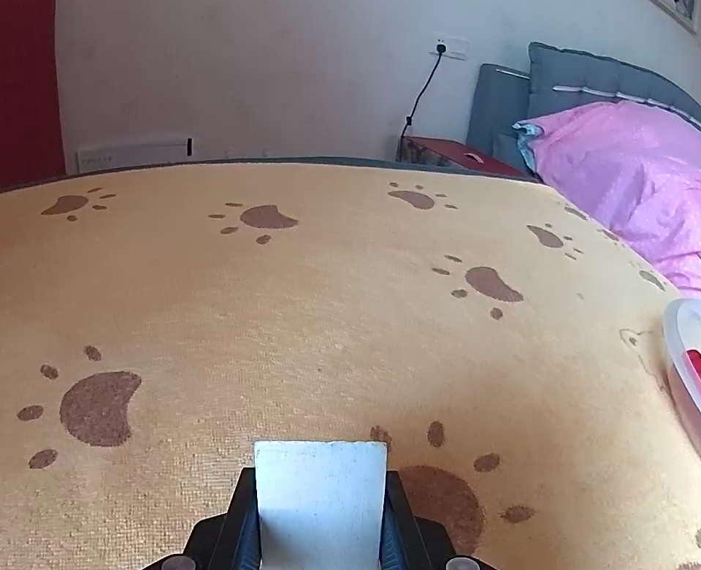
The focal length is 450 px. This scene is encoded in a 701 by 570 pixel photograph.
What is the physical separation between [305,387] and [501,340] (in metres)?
0.12

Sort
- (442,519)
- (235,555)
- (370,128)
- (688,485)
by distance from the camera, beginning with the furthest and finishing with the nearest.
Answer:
(370,128) → (688,485) → (442,519) → (235,555)

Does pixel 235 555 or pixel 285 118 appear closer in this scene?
pixel 235 555

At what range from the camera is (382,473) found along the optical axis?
9.3 cm

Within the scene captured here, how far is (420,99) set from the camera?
64.55 inches

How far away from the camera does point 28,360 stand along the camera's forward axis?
0.17m

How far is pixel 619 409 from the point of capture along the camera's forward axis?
0.21 m

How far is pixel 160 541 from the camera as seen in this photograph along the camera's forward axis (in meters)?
0.12

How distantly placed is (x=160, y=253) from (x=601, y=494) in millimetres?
278

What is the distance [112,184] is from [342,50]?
133.7 cm

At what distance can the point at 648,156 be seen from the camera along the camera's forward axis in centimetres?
114.5

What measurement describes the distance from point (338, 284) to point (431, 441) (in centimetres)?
11.5

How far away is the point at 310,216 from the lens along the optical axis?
335mm

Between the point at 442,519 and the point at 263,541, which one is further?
the point at 442,519

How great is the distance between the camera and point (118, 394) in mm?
169

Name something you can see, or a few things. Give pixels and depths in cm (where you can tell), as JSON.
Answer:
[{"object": "pale white-blue rectangular block", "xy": [319, 534], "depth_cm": 9.2}, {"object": "clear round plastic tub", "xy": [682, 337]}, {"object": "yellow paw-print cloth", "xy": [205, 324], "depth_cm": 21.6}]

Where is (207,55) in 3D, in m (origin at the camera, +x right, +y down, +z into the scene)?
(-0.448, -0.782, 1.310)

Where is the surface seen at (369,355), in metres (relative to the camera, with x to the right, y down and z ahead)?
(0.009, 0.034, 0.215)
